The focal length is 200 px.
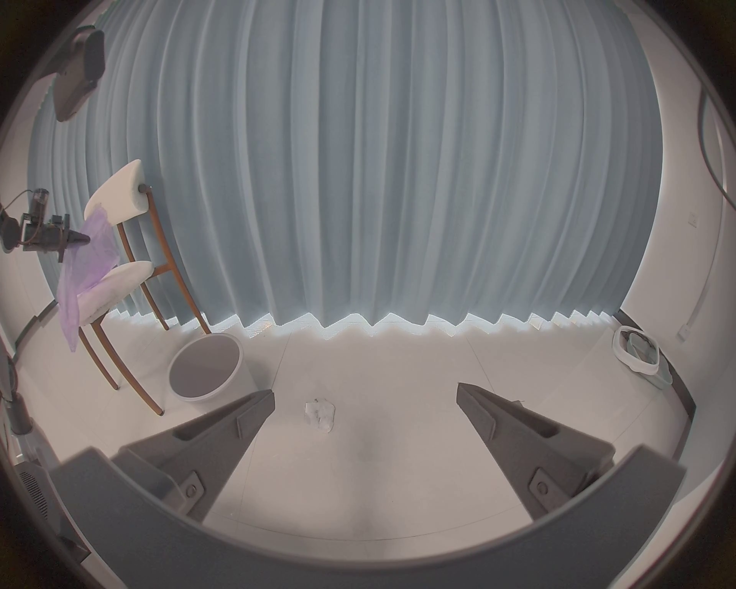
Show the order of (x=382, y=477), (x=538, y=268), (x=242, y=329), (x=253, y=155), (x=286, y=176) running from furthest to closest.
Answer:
1. (x=242, y=329)
2. (x=538, y=268)
3. (x=286, y=176)
4. (x=253, y=155)
5. (x=382, y=477)

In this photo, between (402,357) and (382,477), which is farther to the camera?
(402,357)

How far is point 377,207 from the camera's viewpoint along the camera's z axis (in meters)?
0.591

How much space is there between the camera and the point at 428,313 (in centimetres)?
88.0

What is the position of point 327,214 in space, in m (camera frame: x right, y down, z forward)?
(-0.129, -0.263, 0.618)

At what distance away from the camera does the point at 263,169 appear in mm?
524

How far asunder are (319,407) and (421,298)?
1.809 ft

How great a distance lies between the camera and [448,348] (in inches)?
30.11

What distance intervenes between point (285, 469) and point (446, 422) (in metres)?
0.470

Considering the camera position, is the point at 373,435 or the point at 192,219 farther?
the point at 192,219

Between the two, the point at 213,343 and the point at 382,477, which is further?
the point at 213,343

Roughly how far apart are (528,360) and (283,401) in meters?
0.945

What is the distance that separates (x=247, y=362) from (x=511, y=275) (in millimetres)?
1130

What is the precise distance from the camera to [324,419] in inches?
20.11

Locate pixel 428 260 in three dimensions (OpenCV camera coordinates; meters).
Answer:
(0.221, -0.121, 0.692)

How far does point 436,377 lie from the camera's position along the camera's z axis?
652mm

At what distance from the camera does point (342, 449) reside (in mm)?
455

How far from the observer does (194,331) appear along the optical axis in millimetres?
814

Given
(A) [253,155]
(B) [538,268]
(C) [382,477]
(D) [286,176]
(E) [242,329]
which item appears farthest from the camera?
(E) [242,329]

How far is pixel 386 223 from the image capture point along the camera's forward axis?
0.626 meters

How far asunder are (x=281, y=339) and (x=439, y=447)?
721 millimetres

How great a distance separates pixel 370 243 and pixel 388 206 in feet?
0.466

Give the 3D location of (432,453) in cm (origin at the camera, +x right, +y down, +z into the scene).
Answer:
(17.5, 42.5, 43.1)
